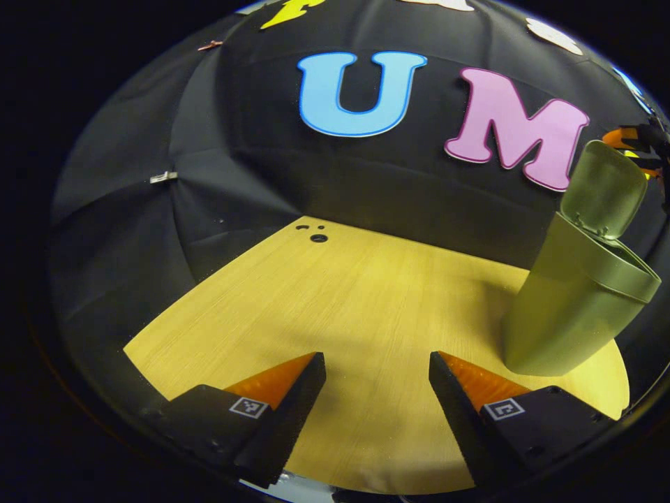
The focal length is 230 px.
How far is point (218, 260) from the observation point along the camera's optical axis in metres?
0.816

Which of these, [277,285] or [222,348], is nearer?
[222,348]

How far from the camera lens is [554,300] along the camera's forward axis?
0.189m

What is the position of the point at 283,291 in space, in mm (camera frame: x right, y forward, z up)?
(-115, 475, -98)

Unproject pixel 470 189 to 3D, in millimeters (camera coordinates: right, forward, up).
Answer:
(343, 480, 189)

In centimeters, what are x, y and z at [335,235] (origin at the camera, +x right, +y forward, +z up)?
(0.0, 72.5, 6.1)

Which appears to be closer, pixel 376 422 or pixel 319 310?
pixel 376 422

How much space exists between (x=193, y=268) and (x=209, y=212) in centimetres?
26.6

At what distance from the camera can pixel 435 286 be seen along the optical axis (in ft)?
1.638

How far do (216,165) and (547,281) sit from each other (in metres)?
0.971

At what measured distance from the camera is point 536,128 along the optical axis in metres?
0.288

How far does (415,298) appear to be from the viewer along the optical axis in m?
0.462

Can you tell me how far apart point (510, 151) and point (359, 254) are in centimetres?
52.1

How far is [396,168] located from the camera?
53.4cm

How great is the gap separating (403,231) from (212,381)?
64.1 cm

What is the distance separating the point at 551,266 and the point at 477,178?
1.094 feet

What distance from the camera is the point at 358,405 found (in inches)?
9.80

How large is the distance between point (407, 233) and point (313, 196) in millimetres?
324

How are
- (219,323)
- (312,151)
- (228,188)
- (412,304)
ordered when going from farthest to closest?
(228,188)
(312,151)
(412,304)
(219,323)

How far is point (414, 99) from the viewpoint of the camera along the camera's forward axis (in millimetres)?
399

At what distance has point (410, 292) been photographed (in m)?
0.481

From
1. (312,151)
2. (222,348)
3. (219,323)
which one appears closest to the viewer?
(222,348)

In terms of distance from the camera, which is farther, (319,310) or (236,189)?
(236,189)
